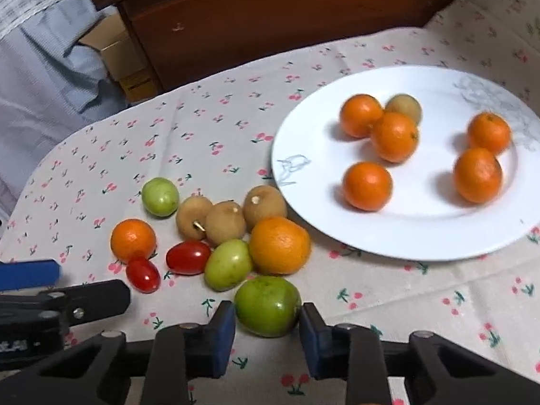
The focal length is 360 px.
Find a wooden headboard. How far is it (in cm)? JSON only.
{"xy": [221, 3], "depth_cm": 37.1}
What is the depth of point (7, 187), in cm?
64.7
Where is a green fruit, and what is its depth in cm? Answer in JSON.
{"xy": [269, 303], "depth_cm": 14.4}
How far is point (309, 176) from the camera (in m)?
0.23
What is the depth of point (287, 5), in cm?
36.9
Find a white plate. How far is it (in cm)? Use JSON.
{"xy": [425, 223], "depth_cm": 18.5}
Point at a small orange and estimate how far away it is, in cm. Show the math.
Position in the image: (366, 182)
Edge pixels: (342, 183), (392, 189)
Span in the image = sqrt((392 - 342)^2 + (189 - 183)^2) = 50 px
True span ≈ 2.9 cm
Distance = focal length * true span / span in the image = 360 * 2.9 / 50 = 20.9 cm
